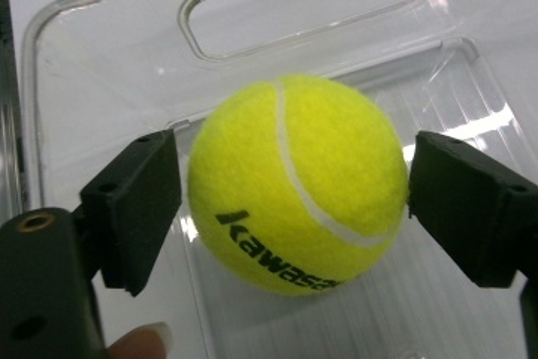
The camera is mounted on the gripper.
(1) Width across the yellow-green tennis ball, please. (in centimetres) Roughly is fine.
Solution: 6
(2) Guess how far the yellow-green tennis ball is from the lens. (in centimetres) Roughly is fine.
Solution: 8
